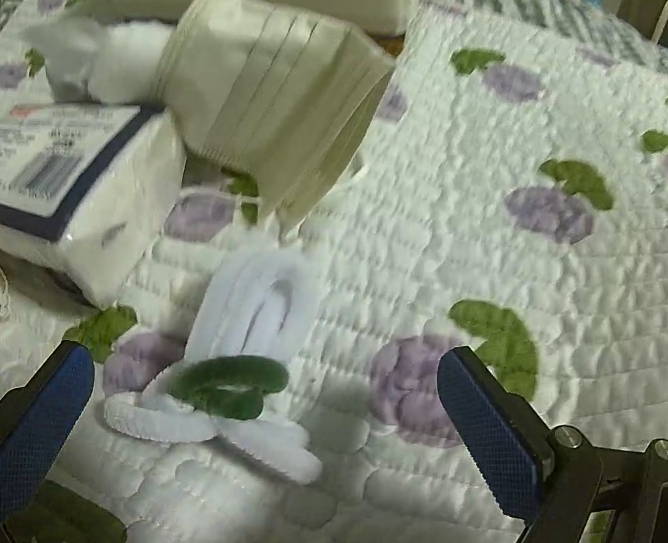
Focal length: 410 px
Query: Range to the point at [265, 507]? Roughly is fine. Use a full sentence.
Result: The distance between the lens and the point at [265, 507] is 5 inches.
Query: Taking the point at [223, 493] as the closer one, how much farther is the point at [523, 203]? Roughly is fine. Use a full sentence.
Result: From the viewpoint, the point at [523, 203] is farther than the point at [223, 493] by approximately 3 inches.
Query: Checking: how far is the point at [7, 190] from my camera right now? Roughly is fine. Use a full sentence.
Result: The z-distance from the camera to the point at [7, 190] is 5 inches.
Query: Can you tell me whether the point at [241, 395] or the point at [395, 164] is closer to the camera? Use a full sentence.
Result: Between the point at [241, 395] and the point at [395, 164], the one closer to the camera is the point at [241, 395].
